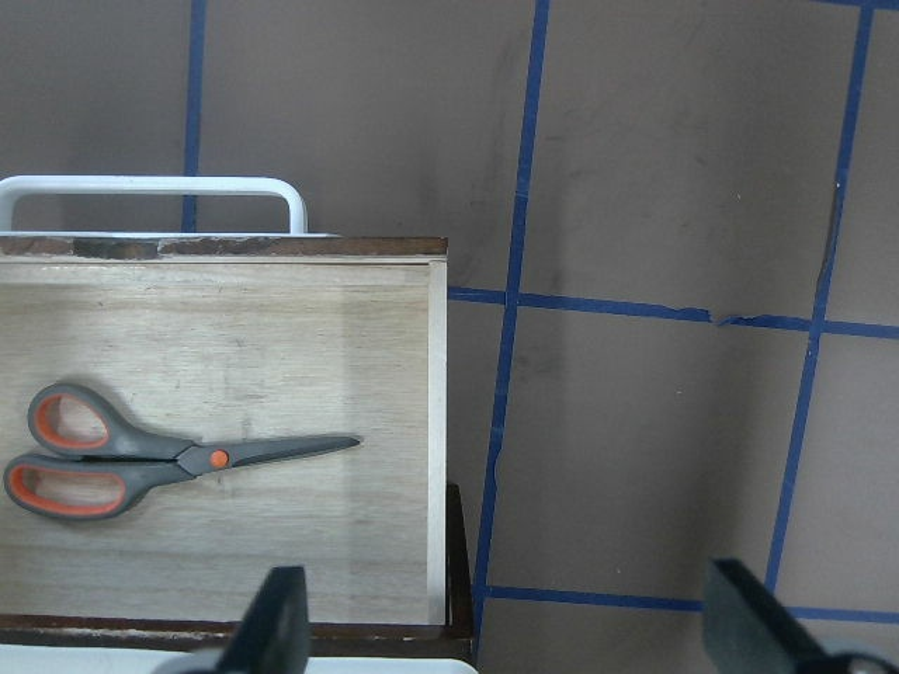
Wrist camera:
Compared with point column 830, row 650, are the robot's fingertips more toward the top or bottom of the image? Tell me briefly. The robot's fingertips are closer to the top edge than point column 830, row 650.
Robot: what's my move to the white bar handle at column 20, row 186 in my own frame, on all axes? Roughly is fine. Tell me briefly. Go 242 mm left, 122 mm up and 196 mm forward.
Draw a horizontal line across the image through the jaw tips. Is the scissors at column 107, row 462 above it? Yes.
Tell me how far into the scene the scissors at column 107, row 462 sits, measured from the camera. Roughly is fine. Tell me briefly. Depth: 376 mm.
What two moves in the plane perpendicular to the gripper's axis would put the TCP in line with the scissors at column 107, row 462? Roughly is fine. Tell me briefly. Go 213 mm left and 34 mm down.
